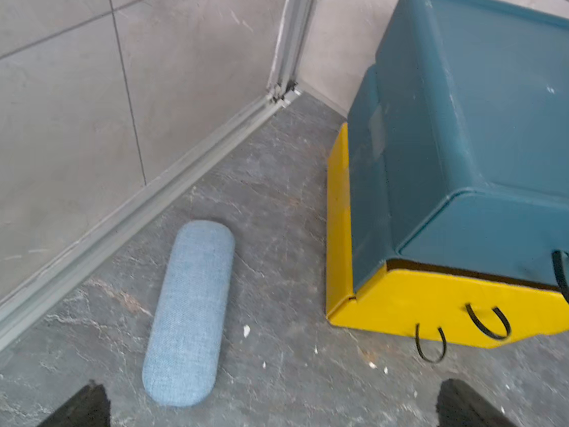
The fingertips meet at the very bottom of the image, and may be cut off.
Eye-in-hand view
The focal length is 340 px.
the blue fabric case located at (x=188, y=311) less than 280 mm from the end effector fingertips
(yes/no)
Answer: yes
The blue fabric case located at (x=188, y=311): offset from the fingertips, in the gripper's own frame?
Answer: left 74 mm, down 119 mm and forward 168 mm
